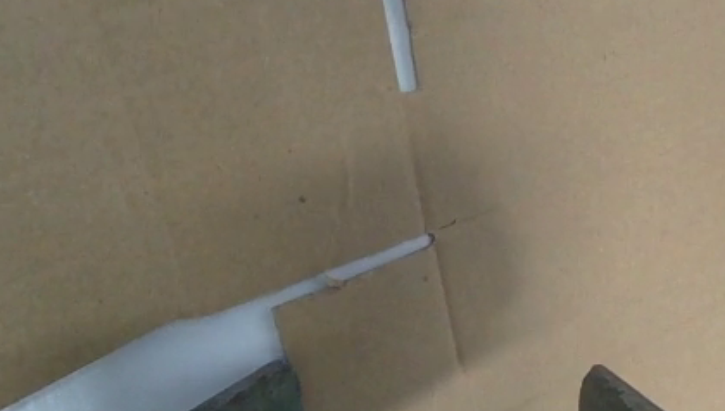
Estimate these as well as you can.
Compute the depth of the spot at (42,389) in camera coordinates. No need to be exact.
Roughly 13cm.
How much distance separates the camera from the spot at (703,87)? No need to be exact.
Roughly 18cm.
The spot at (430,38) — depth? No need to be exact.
Roughly 15cm.
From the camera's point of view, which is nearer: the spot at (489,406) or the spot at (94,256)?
The spot at (94,256).
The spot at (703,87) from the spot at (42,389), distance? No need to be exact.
Roughly 16cm.
